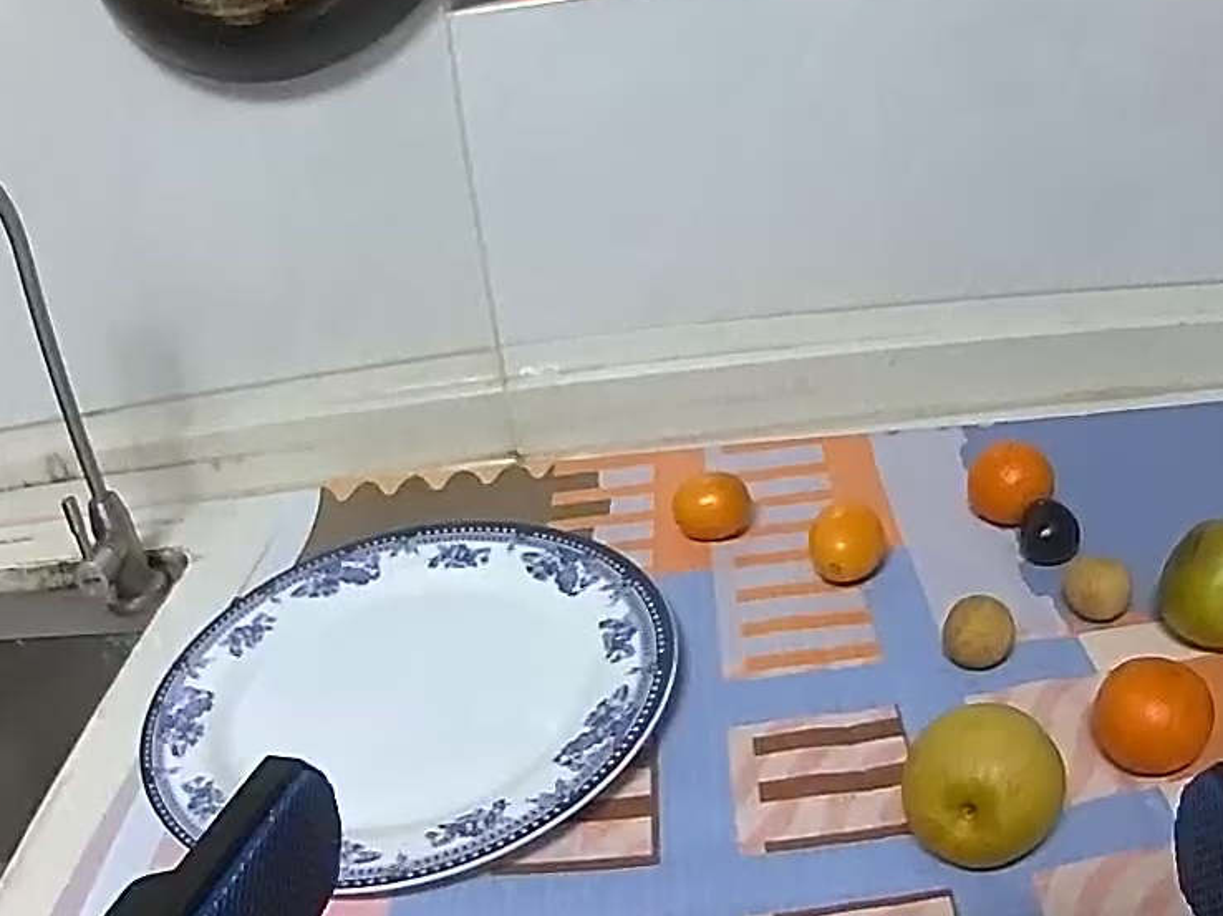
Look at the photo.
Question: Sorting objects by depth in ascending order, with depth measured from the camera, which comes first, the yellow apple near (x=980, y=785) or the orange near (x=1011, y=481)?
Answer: the yellow apple

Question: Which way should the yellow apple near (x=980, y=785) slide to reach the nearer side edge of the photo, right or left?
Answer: right

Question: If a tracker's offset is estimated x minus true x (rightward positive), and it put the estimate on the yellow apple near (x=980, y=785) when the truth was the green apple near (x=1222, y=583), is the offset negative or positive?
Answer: negative

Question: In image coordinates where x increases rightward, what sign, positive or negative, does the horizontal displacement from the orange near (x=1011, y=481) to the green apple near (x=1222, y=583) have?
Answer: positive

